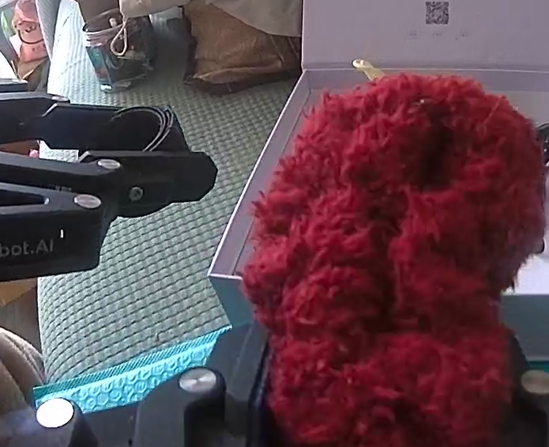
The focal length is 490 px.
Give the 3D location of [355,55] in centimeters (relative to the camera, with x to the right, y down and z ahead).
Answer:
(6.4, -13.7, 37.8)

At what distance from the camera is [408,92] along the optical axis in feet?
0.329

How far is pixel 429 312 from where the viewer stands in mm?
80

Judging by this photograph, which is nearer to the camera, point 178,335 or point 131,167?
point 131,167

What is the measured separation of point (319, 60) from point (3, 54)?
52.20 inches

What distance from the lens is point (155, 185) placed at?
0.533 feet

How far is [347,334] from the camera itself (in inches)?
3.20

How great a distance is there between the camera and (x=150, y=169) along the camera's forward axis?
0.161m

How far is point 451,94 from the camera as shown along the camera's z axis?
9.7 cm

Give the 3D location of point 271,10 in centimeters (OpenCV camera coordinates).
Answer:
(-0.8, -19.3, 41.6)

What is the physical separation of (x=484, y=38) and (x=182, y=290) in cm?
29.9

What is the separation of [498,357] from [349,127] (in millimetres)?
56

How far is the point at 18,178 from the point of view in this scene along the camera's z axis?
0.412 feet

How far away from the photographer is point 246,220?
11.57 inches

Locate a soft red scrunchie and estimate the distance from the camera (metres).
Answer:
(400, 286), 0.083 metres

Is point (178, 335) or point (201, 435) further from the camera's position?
point (178, 335)

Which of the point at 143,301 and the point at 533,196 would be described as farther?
the point at 143,301

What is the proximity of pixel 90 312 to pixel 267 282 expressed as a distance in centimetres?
27.2
